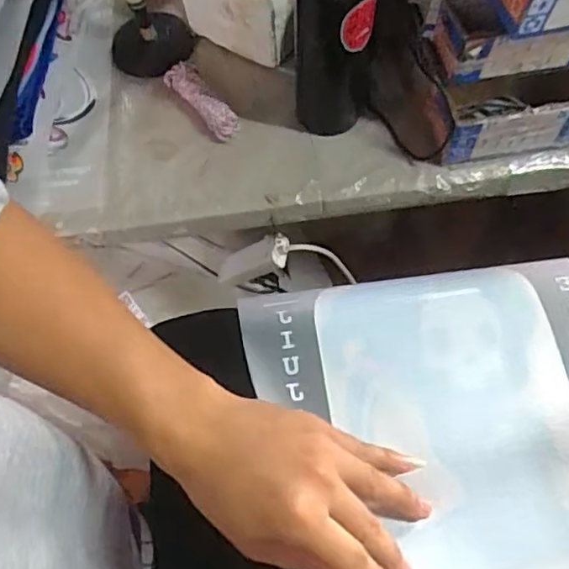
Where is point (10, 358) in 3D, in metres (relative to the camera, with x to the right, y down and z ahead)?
(-0.165, 0.044, 0.357)

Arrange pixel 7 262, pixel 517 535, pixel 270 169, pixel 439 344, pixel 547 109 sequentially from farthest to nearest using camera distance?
pixel 270 169, pixel 547 109, pixel 439 344, pixel 517 535, pixel 7 262

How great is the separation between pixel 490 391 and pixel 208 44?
1.955 ft

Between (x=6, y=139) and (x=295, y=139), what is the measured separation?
333mm

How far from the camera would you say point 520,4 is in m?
0.509

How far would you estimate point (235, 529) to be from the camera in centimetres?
33.9

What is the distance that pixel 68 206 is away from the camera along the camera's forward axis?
672 millimetres

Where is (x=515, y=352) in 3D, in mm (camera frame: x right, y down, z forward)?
(163, 47, 432)

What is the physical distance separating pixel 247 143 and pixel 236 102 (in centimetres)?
13.8

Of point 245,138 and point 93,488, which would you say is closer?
point 93,488

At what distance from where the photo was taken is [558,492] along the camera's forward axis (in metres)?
0.403

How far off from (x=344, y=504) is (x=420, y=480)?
90 mm

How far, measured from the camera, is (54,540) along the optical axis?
13.47 inches

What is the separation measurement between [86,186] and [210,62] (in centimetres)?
26.0

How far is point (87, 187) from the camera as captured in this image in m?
0.683

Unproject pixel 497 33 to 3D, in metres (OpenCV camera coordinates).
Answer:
(0.200, -0.237, 0.541)

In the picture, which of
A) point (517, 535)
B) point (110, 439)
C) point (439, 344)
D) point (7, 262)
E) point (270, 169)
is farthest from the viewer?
point (270, 169)

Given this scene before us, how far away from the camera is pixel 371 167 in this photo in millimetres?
670

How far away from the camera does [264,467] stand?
1.099 feet

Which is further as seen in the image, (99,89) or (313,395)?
(99,89)

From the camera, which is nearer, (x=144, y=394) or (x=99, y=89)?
(x=144, y=394)

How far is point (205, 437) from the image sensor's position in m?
0.348

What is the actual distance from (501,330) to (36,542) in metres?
0.326
